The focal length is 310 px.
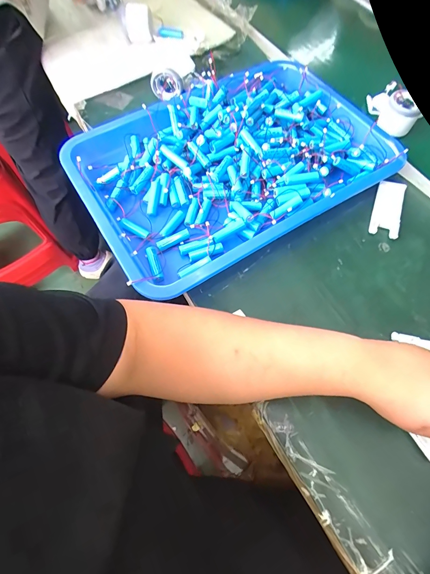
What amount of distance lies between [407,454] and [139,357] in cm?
31.4

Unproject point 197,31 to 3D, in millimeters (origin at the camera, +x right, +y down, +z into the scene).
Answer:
(-33, -489, 593)

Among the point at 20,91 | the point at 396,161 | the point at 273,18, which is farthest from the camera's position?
the point at 273,18

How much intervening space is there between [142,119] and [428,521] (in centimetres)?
63.4

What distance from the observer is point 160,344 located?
1.030 feet

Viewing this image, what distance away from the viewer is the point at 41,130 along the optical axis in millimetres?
677

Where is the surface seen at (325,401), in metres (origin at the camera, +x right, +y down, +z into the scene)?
(0.128, 0.133, 0.361)

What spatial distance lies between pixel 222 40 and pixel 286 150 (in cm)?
34.9

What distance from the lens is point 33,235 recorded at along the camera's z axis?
136.8cm

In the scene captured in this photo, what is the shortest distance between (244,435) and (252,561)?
356 millimetres

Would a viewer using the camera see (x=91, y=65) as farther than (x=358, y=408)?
Yes

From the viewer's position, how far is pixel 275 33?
0.925 metres

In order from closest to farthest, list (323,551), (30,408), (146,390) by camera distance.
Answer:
(30,408) < (146,390) < (323,551)

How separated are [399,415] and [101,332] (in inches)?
11.66

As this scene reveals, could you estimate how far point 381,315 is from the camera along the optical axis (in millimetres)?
404

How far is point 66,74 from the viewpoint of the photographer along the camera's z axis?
0.611 meters

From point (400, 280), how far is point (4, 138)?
0.837 meters

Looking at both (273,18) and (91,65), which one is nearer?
(91,65)

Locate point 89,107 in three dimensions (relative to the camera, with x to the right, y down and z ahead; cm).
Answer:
(-22.5, -32.0, 55.3)

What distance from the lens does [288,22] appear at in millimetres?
955

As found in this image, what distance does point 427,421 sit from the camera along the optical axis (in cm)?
28.9

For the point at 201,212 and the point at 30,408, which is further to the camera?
the point at 201,212

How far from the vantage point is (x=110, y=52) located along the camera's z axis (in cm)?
60.5
